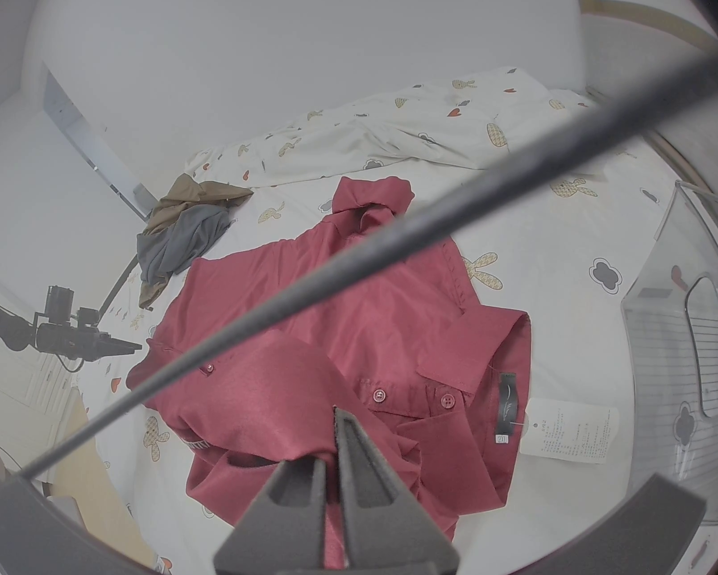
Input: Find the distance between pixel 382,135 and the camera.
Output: 45.4 cm
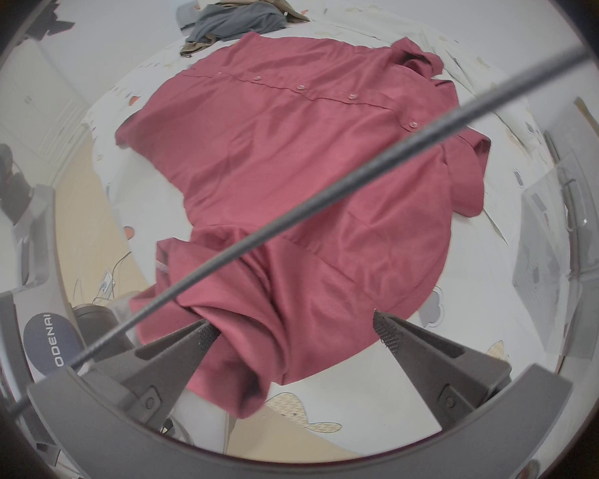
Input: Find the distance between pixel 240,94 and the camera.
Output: 21.3 cm
